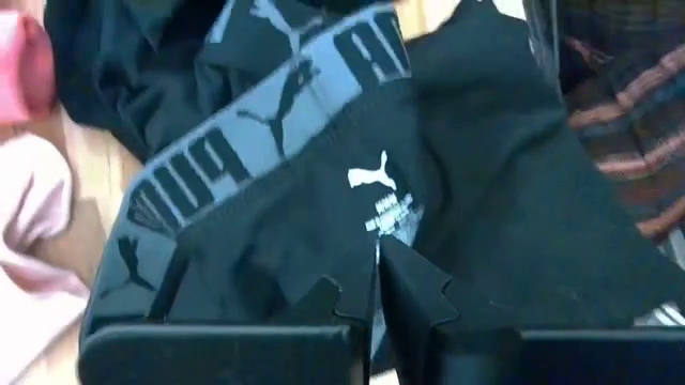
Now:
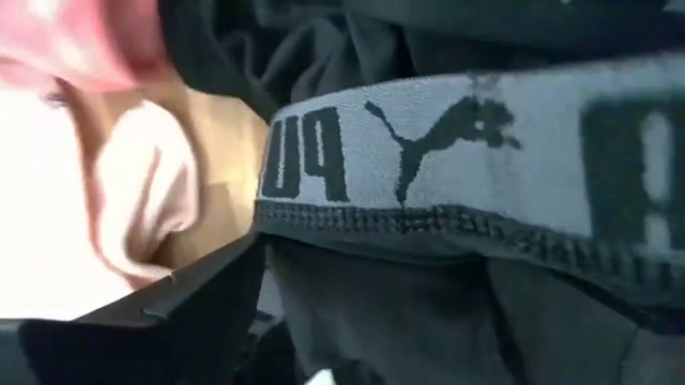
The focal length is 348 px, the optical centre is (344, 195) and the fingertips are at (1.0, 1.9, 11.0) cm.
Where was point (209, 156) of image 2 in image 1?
[80, 176]
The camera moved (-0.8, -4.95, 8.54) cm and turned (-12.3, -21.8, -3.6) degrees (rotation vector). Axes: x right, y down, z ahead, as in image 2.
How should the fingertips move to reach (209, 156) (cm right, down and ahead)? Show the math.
Match in image 1: (80, 176)
Lens distortion: small
Without the rotation = (80, 176) rotated by (12.3, 21.8, 3.6) degrees = (247, 98)
Shift in y = 98 - 156 = -58 px
Pixels from centre = 98 - 195 = -97 px
Depth = (focal length × move down - pixels from centre × move ahead) / shift = (348 × (-4.95) - (-97) × 8.54) / (-58) = (-1722.6 - (-828.38)) / (-58) = -894.22 / (-58) = 15.4 cm
Right of the camera = (x - centre x) × depth / focal length = (209 - 344) × 15.4 / 348 = -6.0 cm
Down from the camera = (y - centre y) × depth / focal length = (156 - 195) × 15.4 / 348 = -1.7 cm
Offset = (right, down, depth) - fingertips = (-6.0, -1.7, 15.4) - (1.0, 1.9, 11.0) = (-7.0, -3.6, 4.4) cm
Is that point where the fingertips would close? no
